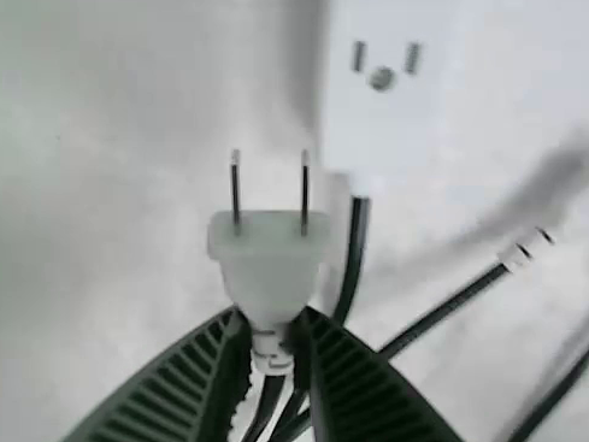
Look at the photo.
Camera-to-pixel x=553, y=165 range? That's 14.4 cm.
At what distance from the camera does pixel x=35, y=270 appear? It's roughly 16.0 cm from the lens.
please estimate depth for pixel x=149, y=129 Roughly 13.7 cm from the viewpoint.
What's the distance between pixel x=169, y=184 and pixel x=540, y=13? Somewhere around 9.8 cm.
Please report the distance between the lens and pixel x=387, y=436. 9.3 cm from the camera.
